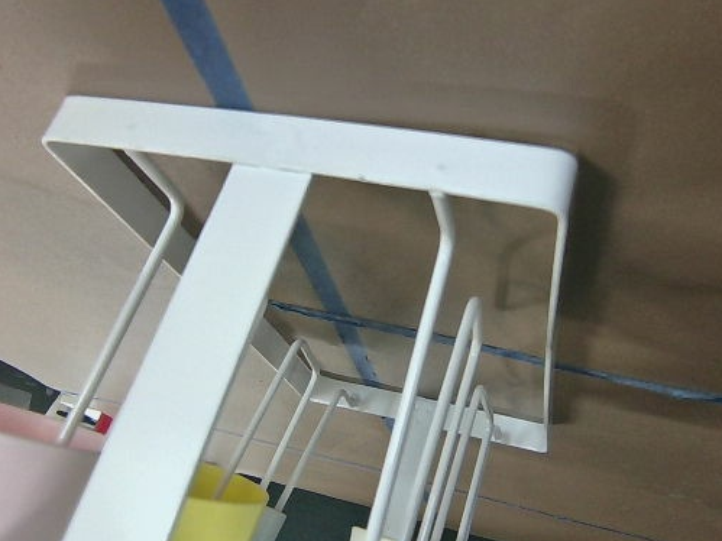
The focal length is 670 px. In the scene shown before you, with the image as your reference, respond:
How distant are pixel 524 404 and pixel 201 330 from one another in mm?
207

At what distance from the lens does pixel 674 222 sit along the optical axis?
0.496ft

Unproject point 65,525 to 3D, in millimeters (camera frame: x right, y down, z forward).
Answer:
(-73, 64, 170)

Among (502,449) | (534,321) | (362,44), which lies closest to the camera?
(362,44)

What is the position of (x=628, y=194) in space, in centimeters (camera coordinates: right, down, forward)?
(5.9, -1.7, 14.7)

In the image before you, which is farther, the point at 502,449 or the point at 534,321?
the point at 502,449

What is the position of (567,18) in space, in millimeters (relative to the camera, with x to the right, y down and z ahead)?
(34, -41, 109)

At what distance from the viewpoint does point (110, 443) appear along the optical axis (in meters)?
0.14

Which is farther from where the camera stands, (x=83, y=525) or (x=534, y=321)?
(x=534, y=321)

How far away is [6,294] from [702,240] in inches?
14.88

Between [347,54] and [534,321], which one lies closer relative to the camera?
[347,54]

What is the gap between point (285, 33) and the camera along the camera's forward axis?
0.13 m

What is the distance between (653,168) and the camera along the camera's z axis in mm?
137

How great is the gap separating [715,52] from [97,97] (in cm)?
14.2

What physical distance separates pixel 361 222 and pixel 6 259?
8.69 inches

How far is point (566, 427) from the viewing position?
0.33 metres

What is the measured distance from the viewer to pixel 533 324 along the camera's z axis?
0.744 feet

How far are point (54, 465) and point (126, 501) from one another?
0.135 feet

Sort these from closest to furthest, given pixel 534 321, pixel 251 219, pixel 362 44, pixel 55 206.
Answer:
pixel 362 44, pixel 251 219, pixel 534 321, pixel 55 206

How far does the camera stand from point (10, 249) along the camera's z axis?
317 millimetres

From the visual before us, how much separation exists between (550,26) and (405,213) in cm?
7.9

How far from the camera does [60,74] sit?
0.17 m

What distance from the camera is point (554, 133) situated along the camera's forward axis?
136 millimetres
